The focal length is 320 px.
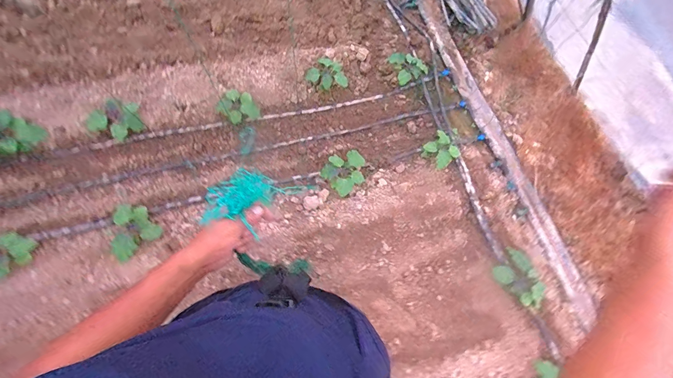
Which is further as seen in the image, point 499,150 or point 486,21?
point 486,21

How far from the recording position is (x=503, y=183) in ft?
5.523

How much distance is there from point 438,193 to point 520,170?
51.4cm

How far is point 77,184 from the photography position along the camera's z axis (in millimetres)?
1674

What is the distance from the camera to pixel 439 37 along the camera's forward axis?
1965mm

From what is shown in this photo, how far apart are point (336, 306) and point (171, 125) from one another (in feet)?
5.062

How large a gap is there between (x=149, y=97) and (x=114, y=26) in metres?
0.521

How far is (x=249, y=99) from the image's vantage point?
67.32 inches

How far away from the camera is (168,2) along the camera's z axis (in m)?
1.919

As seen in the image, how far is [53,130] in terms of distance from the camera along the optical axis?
183.8cm

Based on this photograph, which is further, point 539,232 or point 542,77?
point 542,77

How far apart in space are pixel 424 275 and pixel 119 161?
1.650 meters

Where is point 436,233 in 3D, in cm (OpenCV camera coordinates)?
(49.7, 22.1, 160.4)

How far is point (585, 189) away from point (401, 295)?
1.077m

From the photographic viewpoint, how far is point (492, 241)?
1555mm

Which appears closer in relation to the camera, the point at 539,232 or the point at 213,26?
the point at 539,232

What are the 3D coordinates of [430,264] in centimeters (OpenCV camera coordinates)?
(45.0, 36.1, 154.0)

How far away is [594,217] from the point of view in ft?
5.223

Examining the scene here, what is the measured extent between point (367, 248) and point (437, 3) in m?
1.586

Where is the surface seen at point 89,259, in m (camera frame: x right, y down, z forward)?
(-1.138, 0.324, 1.484)

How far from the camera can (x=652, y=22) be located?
67.21 inches
